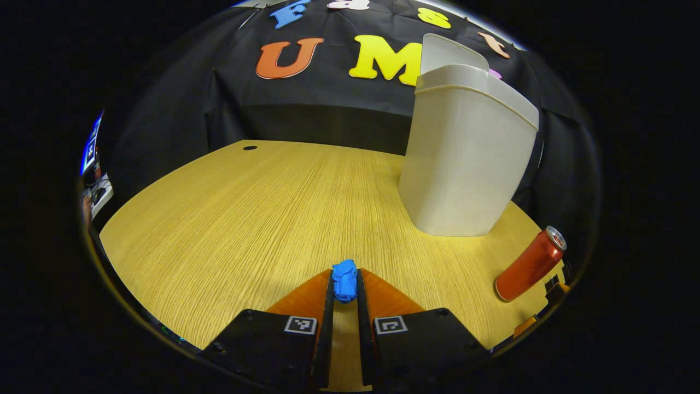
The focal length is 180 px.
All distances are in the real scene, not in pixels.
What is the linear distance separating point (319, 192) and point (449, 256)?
0.231 m

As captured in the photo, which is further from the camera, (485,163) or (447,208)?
(447,208)

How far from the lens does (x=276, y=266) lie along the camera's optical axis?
0.154 m

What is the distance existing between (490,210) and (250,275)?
0.336 m

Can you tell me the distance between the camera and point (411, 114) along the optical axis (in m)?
0.523

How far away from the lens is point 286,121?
0.571 metres

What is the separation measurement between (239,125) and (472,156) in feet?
2.642

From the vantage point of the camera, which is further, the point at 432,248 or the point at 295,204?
the point at 295,204

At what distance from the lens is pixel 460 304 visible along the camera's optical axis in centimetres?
12.7

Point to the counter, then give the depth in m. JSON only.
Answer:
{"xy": [246, 219], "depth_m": 0.206}

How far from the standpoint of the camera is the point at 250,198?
24.8 centimetres

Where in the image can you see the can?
[529,264]

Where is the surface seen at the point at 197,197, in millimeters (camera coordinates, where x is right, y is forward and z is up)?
(-261, 221, 7)

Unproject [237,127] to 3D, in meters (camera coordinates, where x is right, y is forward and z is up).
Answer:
(-0.481, 0.583, 0.367)

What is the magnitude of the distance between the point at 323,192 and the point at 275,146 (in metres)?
0.346

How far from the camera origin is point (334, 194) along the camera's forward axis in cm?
29.3

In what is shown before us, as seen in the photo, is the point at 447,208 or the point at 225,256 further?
the point at 447,208

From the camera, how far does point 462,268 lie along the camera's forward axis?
17.4cm

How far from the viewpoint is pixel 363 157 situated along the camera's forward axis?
51.1 centimetres
